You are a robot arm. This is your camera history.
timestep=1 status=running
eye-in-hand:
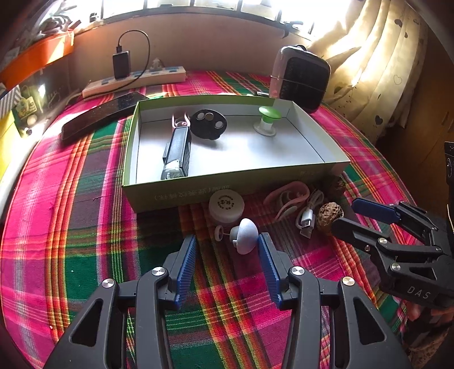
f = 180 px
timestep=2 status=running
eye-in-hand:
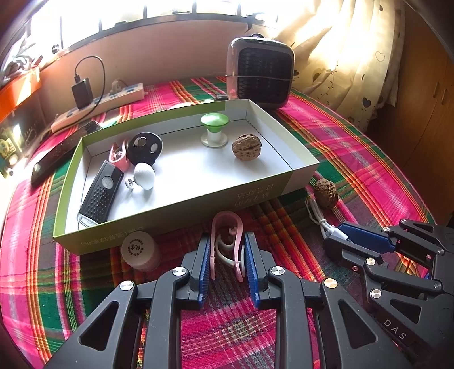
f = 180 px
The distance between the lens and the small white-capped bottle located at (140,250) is 102 mm.
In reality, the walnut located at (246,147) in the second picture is 31 mm wide.
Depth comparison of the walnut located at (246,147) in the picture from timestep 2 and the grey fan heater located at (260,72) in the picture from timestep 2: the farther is the grey fan heater.
